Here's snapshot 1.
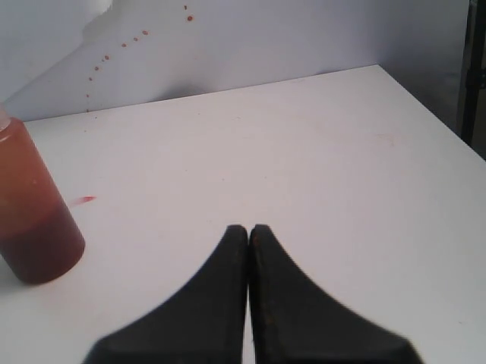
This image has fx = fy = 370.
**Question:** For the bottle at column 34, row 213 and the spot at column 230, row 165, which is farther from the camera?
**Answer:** the spot at column 230, row 165

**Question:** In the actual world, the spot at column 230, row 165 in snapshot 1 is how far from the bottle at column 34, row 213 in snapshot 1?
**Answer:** 237 millimeters

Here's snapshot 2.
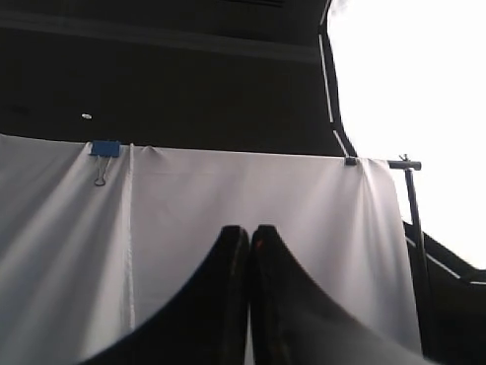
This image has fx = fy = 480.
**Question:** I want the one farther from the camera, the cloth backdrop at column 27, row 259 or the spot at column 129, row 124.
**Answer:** the spot at column 129, row 124

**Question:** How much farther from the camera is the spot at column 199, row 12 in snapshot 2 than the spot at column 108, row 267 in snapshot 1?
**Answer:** 2916 millimeters

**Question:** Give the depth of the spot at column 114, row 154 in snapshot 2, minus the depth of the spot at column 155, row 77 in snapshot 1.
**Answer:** 208 millimeters

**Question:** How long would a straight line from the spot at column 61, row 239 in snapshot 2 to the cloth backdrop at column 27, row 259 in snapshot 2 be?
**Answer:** 61 millimeters

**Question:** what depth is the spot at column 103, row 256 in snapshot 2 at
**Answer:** 838 millimeters

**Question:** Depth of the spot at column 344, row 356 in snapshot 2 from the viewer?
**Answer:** 64 millimeters

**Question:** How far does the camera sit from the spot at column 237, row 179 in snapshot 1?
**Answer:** 472 millimeters

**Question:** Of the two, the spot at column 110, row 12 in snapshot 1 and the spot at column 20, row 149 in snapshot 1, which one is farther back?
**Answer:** the spot at column 110, row 12 in snapshot 1

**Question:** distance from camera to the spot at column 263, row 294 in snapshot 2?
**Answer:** 88 millimeters

